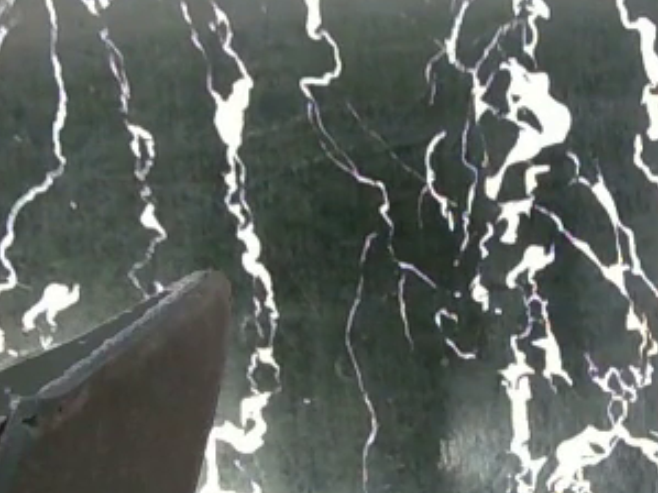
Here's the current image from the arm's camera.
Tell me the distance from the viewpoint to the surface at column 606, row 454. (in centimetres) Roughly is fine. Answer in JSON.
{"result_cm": 34}
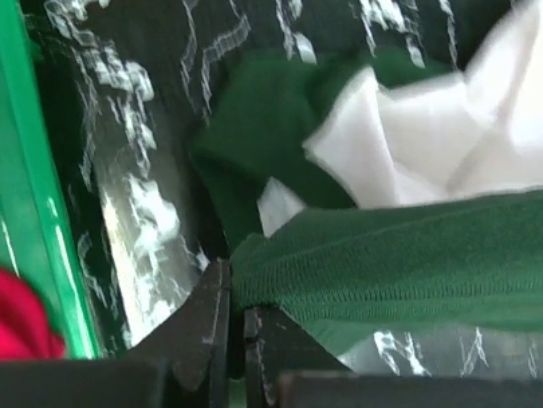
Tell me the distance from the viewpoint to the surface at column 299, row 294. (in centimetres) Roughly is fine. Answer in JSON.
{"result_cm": 12}
